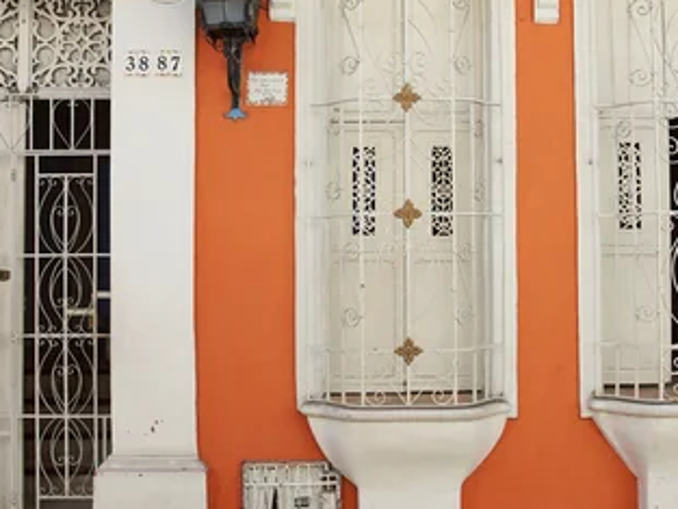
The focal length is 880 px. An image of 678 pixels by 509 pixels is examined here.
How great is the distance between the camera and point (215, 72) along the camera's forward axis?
4824mm

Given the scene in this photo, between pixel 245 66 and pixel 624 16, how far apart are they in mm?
2185

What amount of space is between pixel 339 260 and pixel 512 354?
1.08m

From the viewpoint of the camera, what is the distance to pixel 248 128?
4809 mm

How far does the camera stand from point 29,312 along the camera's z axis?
208 inches

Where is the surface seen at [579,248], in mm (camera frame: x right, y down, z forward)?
(1319, -35, 4777)

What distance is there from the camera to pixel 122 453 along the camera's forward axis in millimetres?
4783

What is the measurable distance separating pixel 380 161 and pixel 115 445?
2090mm

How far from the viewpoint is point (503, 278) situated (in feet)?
15.7

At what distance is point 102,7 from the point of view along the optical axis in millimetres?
5177

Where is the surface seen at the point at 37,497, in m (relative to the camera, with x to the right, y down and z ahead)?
(-1.70, 1.37, 5.16)

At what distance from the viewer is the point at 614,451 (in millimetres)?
4815

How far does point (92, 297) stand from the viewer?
5.20 m

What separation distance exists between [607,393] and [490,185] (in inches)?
52.1

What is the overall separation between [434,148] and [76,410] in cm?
255

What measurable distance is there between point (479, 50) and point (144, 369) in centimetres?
254

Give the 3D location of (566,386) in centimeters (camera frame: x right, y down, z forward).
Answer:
(125, 72, 480)

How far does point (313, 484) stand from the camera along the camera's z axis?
4840 mm
